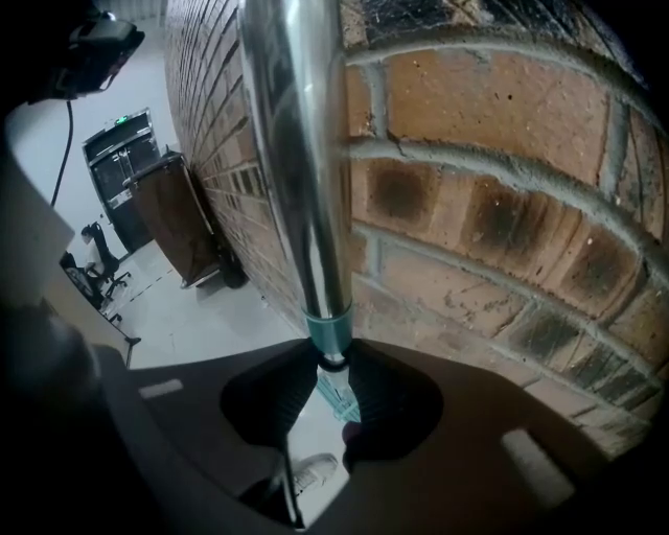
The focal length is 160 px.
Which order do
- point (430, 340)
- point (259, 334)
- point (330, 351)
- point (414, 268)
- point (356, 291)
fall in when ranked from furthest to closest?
point (259, 334) > point (356, 291) > point (430, 340) > point (414, 268) > point (330, 351)

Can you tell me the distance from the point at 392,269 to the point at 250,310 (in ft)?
3.832

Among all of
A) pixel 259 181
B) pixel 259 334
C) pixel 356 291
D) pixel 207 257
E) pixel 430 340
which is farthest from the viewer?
pixel 207 257

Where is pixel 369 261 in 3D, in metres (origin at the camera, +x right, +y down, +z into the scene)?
(0.032, -0.001, 0.148)

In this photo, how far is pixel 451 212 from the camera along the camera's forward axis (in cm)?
7.6

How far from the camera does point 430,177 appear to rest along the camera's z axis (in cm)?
7.4

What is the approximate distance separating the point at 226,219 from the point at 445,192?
0.852m

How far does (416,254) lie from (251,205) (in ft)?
1.066

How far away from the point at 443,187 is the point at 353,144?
0.212ft

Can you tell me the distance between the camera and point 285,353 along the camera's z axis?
74 millimetres

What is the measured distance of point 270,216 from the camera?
256 mm

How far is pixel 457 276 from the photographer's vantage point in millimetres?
92

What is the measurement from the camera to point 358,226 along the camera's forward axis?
0.134m

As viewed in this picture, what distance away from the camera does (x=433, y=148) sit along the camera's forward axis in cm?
6.4

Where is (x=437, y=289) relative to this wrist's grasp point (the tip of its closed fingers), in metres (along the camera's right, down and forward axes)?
(0.086, -0.032, 0.003)

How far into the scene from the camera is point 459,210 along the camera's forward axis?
0.237ft

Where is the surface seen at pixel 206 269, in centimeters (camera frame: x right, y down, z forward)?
(-102.4, 4.8, 104.8)

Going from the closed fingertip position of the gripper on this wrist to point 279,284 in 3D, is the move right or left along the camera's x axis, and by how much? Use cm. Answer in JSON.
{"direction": "left", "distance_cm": 17.4}

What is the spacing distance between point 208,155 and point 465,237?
0.682 m

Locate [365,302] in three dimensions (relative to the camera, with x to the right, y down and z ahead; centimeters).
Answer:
(3.7, 5.0, 19.3)

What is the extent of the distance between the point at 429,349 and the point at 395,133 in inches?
8.05

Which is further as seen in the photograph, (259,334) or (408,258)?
(259,334)

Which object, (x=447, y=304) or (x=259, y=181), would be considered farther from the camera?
(x=259, y=181)

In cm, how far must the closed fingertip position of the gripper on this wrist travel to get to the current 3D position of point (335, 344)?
1.6

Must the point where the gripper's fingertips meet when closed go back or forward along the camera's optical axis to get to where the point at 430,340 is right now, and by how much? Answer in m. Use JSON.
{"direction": "forward", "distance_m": 0.037}

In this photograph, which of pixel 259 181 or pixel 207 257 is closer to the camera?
pixel 259 181

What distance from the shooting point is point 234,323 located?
0.983 meters
